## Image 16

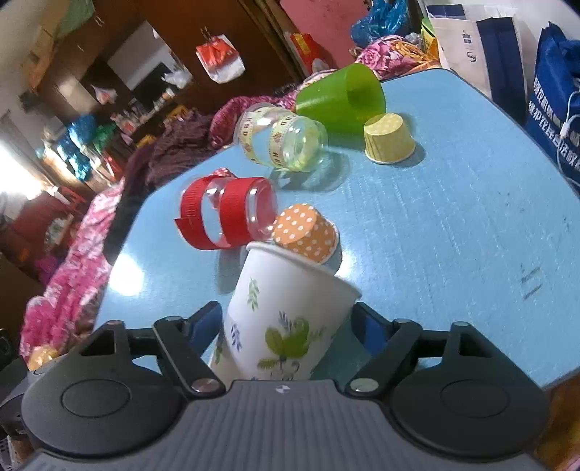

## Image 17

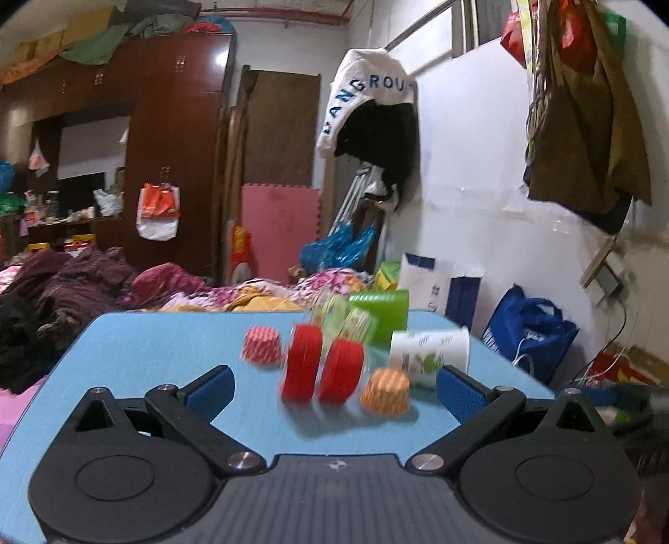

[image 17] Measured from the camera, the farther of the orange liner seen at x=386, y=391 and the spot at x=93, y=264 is the spot at x=93, y=264.
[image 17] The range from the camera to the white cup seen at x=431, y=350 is 11.4 inches.
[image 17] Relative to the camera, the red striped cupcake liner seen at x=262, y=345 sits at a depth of 12.7 inches.
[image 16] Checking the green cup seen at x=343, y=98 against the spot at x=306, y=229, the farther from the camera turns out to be the green cup seen at x=343, y=98.
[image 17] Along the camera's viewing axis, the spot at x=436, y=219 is 47.0 inches out.
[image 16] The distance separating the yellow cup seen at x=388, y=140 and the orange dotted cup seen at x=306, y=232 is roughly 4.2 inches.
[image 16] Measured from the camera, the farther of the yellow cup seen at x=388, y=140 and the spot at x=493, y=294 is the yellow cup seen at x=388, y=140.
